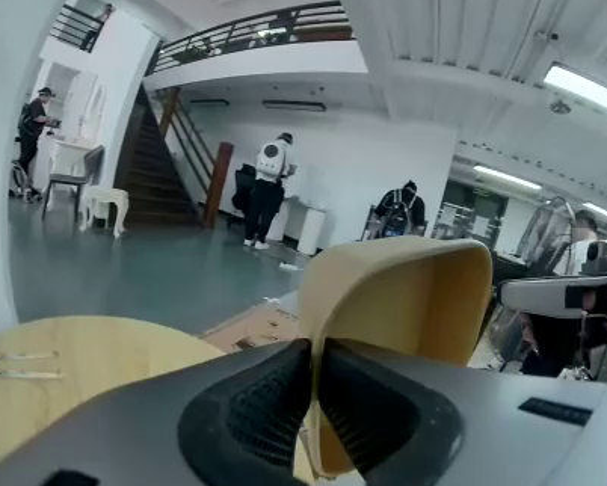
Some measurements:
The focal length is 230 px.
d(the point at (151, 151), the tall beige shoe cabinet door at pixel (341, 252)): Not in this picture
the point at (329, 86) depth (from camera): 304 centimetres
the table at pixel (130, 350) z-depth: 37 centimetres
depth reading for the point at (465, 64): 163 centimetres
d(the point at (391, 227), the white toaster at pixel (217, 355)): Not found
